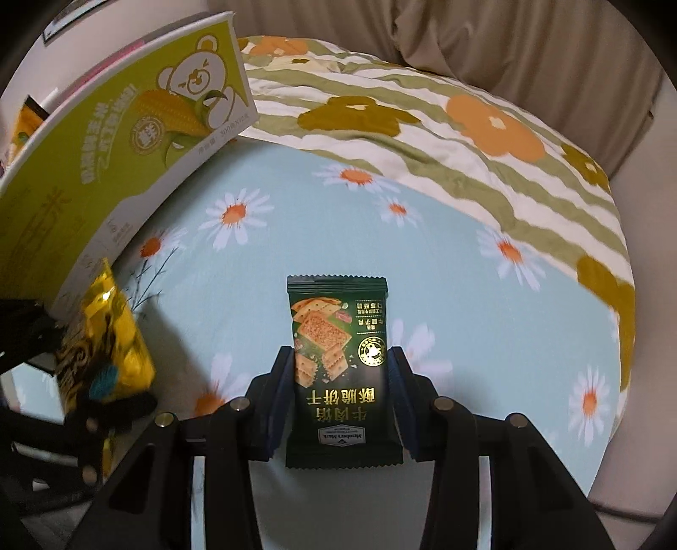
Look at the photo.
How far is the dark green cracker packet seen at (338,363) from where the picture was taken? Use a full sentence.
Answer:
The dark green cracker packet seen at (338,363) is at a depth of 4.3 in.
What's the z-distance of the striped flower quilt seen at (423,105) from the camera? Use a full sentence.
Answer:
From the viewpoint of this photo, the striped flower quilt seen at (423,105) is 21.0 in away.
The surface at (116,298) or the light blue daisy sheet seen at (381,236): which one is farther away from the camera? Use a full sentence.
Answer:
Between the surface at (116,298) and the light blue daisy sheet seen at (381,236), the one lying at greater depth is the light blue daisy sheet seen at (381,236).
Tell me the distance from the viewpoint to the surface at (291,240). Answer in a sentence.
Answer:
The distance between the camera and the surface at (291,240) comes out to 6.2 in.
